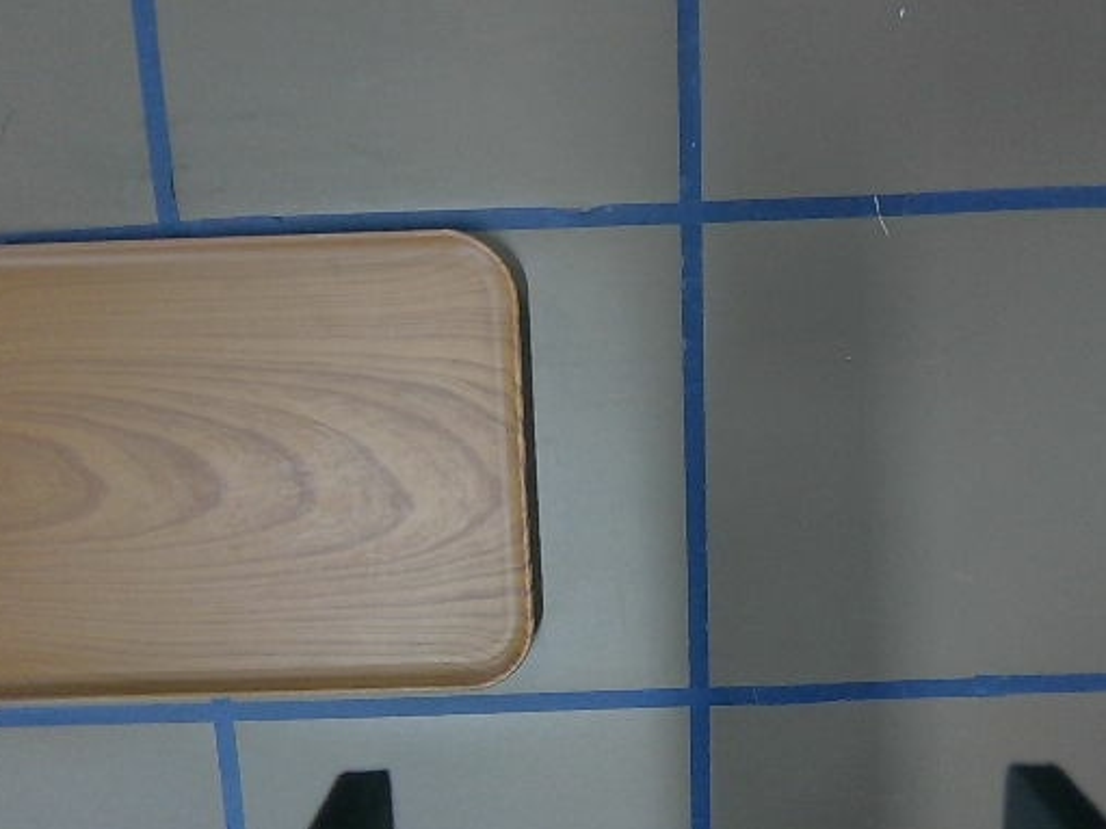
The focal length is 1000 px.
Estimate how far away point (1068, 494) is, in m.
0.485
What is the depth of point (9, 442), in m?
0.479
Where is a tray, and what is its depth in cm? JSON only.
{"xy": [221, 466], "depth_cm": 48.2}
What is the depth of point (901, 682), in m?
0.503
